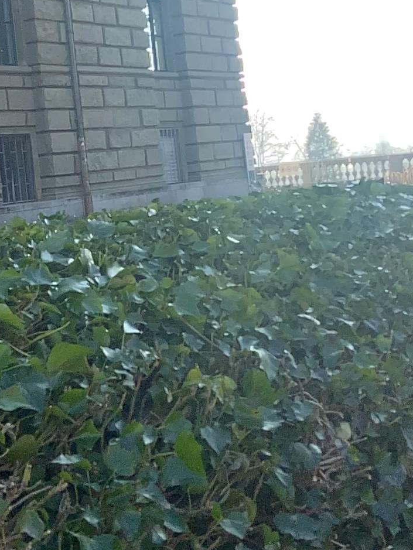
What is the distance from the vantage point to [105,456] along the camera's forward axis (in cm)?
115

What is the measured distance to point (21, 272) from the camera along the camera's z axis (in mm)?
1460

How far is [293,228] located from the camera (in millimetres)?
2507

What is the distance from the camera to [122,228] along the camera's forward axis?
2.04 metres

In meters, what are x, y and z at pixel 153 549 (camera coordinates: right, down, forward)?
(-0.07, 0.33, 1.16)

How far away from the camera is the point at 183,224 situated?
2198mm

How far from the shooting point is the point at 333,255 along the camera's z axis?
7.66 feet

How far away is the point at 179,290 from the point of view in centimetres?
167

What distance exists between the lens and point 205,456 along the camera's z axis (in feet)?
4.58

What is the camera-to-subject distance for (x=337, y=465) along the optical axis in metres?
1.54

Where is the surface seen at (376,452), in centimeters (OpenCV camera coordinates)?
(29, 30, 168)
